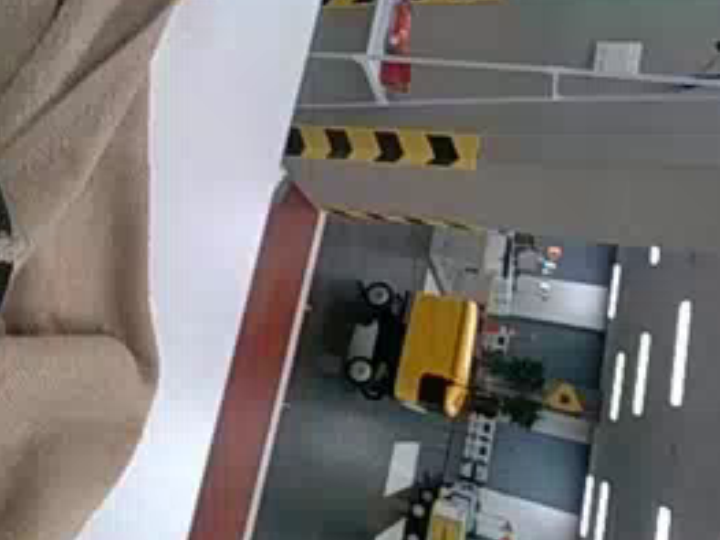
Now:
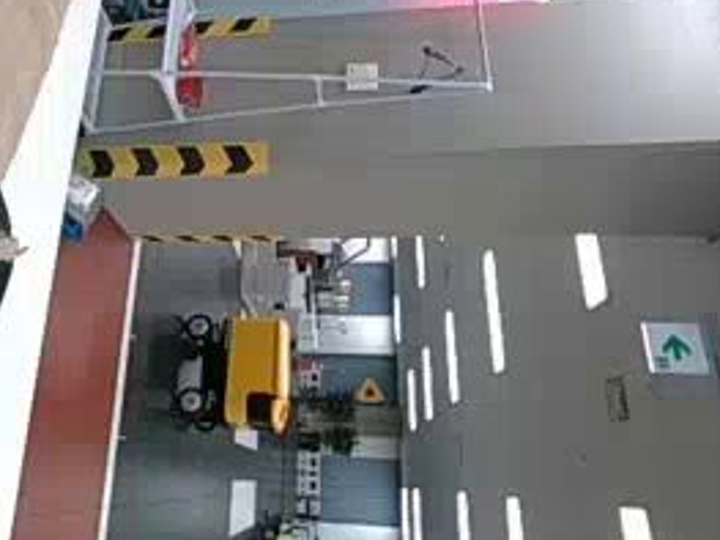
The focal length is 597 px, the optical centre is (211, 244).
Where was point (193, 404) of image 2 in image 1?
[362, 374]
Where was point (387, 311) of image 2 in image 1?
[602, 280]
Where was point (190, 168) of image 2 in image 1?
[386, 156]
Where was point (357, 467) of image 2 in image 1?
[536, 442]
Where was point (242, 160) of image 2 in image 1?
[447, 152]
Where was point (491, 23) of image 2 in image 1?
out of view
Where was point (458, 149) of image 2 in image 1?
out of view
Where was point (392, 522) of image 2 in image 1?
[571, 508]
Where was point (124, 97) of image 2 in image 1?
[319, 74]
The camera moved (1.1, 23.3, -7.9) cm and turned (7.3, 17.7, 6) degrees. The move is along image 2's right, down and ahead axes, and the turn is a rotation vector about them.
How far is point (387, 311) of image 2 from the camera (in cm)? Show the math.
In image 1: (602, 280)
Lens distortion: small
Without the rotation = (602, 280) rotated by (-7.3, -17.7, -6) degrees = (385, 320)
Parallax in y = 320 − 311 = 9 px, too small to triangulate
Depth by eye ≈ 1459.3 cm
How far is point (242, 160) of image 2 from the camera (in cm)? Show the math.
In image 1: (447, 152)
Lens distortion: small
Without the rotation = (447, 152) rotated by (-7.3, -17.7, -6) degrees = (244, 220)
Parallax in y = 220 − 160 = 60 px
Pixels from centre = 220 − 244 = -24 px
Depth = (focal length × move down − pixels from centre × move ahead) ÷ parallax = (597 × 23.3 − (-24) × (-7.9)) ÷ 60 = (13910.1 − 189.6) ÷ 60 = 13720.5 ÷ 60 = 228.7 cm
